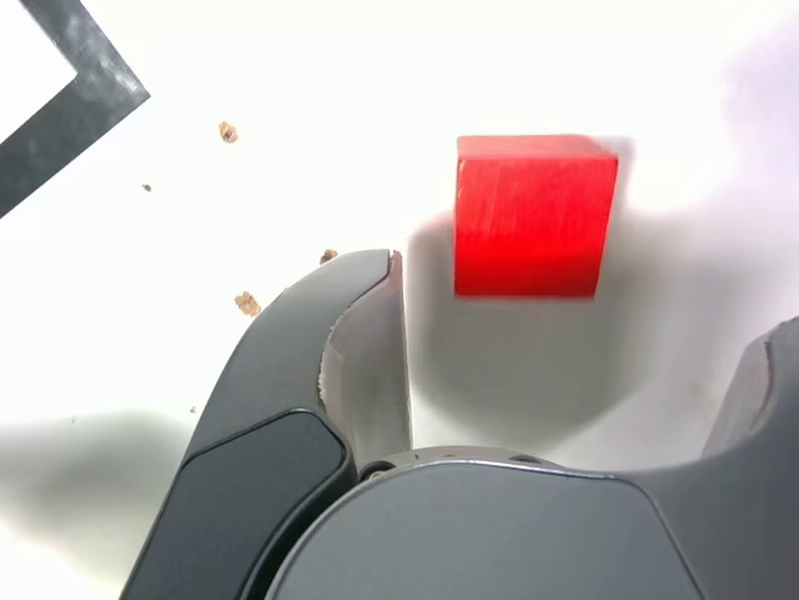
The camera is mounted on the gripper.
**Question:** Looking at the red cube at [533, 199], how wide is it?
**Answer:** 4.3 cm

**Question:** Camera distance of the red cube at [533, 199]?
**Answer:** 13.5 cm

